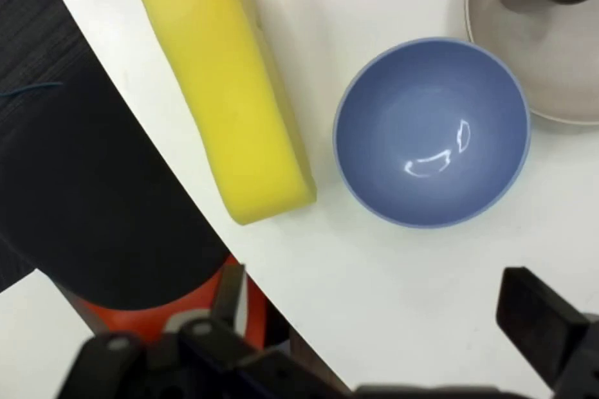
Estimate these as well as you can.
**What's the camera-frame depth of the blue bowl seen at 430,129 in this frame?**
From the viewpoint of this photo, the blue bowl seen at 430,129 is 43.5 centimetres away.

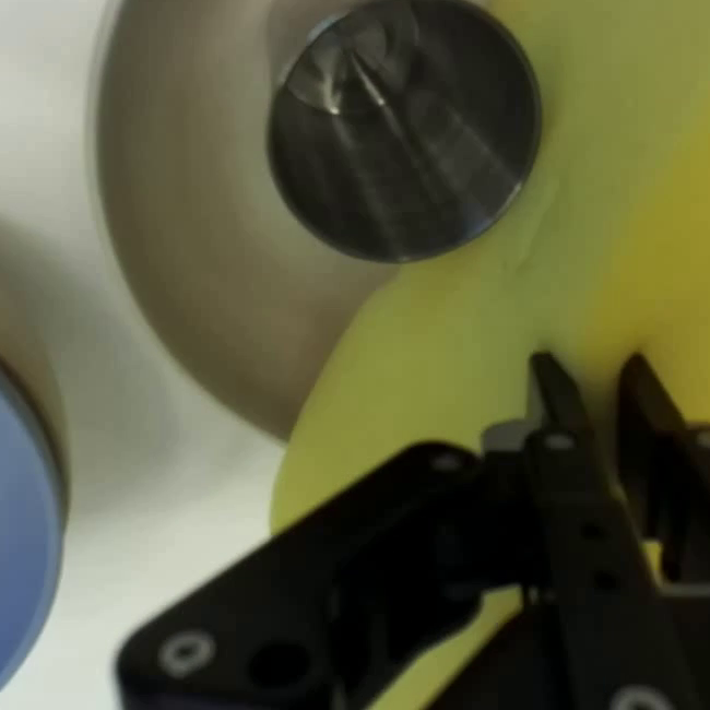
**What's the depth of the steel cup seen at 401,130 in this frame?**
From the viewpoint of this photo, the steel cup seen at 401,130 is 17.5 centimetres away.

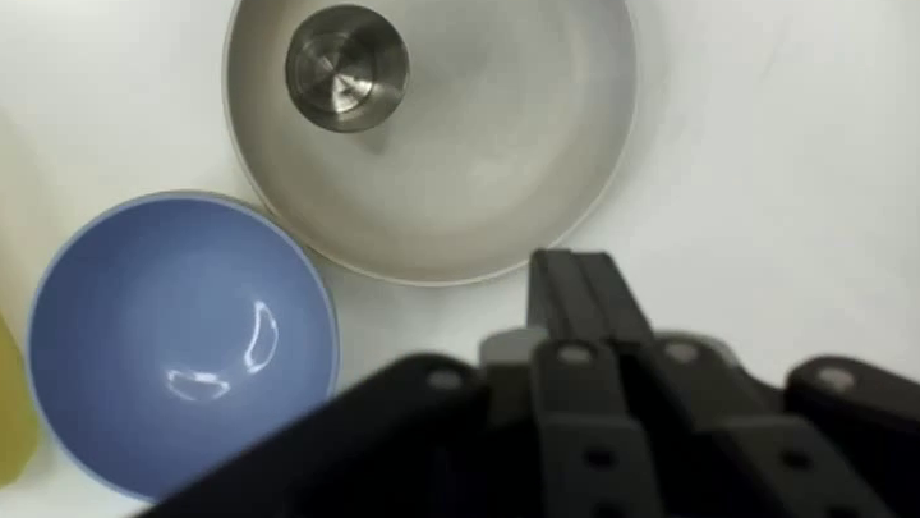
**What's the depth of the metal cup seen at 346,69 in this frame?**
From the viewpoint of this photo, the metal cup seen at 346,69 is 44.8 centimetres away.

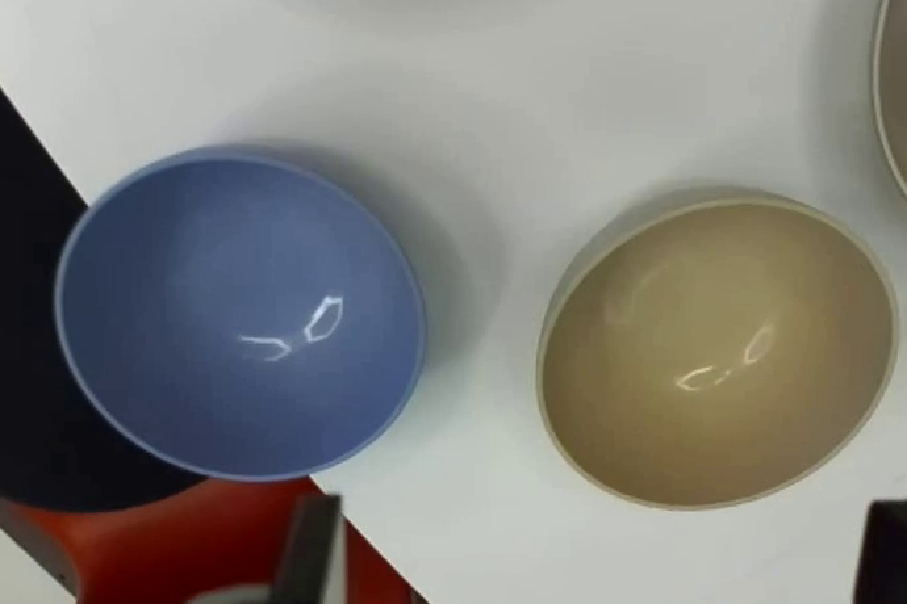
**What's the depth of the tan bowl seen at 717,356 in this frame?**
From the viewpoint of this photo, the tan bowl seen at 717,356 is 46.3 centimetres away.

